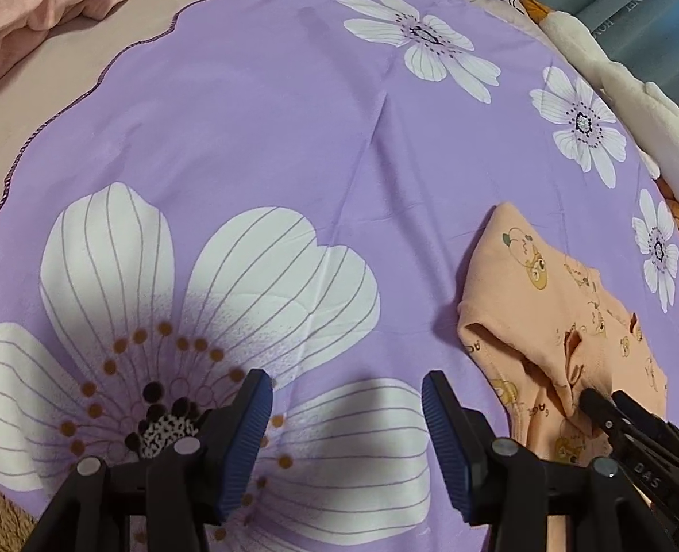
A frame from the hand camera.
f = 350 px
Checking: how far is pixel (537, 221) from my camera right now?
11.6 inches
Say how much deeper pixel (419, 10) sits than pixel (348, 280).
9.2 inches
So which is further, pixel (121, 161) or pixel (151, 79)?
Pixel (151, 79)
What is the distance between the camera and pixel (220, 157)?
6.9 inches
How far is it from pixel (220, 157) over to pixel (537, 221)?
10.9 inches
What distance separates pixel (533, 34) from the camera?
17.7 inches
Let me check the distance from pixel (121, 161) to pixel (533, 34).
25.9 inches
